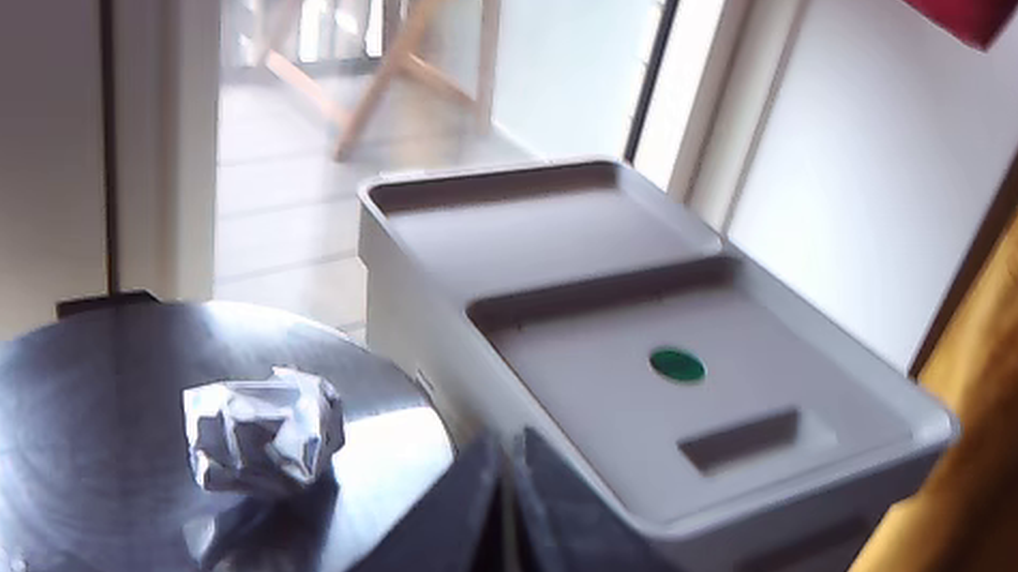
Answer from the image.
width of the paper ball at (x=264, y=433): 0.07m
lens-to-paper ball at (x=264, y=433) distance: 0.45m
the bin at (x=631, y=453) → the paper ball at (x=264, y=433) length: 0.19m
estimated depth of the bin at (x=631, y=453): 0.52m
